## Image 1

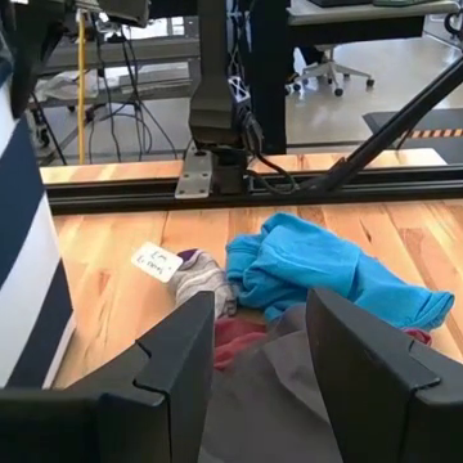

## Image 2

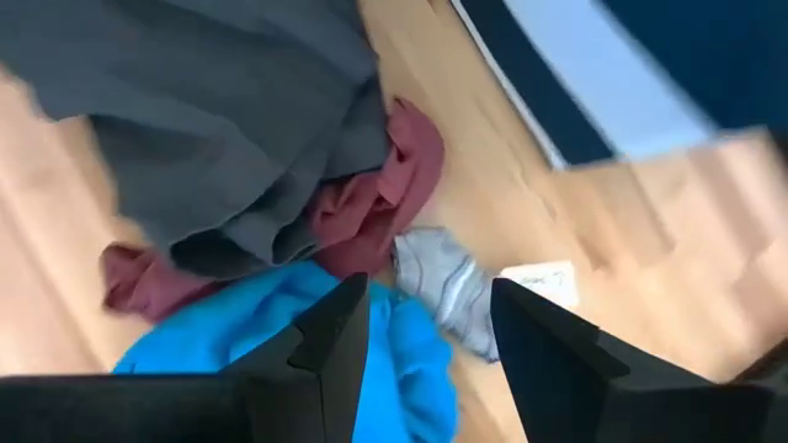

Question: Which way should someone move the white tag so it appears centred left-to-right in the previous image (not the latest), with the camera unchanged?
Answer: Right.

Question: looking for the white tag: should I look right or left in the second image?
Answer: Right.

